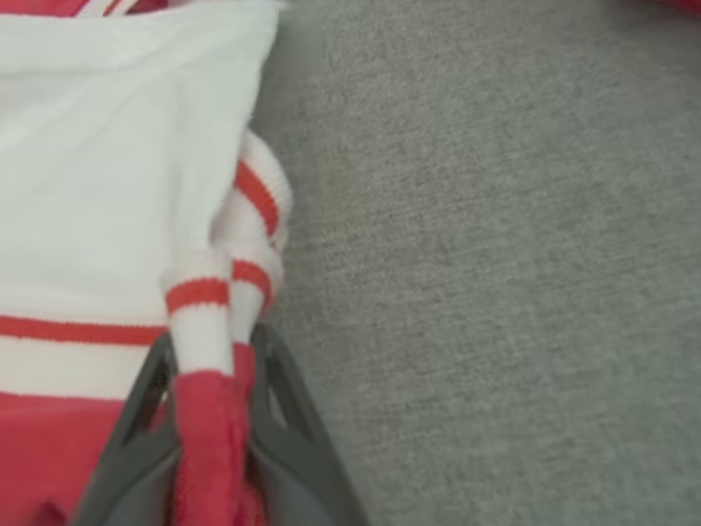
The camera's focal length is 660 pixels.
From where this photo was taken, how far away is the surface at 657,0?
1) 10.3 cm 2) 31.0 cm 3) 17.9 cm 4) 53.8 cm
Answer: 3)
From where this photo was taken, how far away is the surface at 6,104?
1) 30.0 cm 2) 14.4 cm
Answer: 2)
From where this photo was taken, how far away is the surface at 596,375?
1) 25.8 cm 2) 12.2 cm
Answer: 2)
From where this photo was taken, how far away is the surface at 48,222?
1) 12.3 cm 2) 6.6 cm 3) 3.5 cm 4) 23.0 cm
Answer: 1)
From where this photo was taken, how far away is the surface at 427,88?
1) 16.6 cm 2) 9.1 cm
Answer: 1)
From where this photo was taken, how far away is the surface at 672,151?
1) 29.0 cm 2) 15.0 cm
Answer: 2)
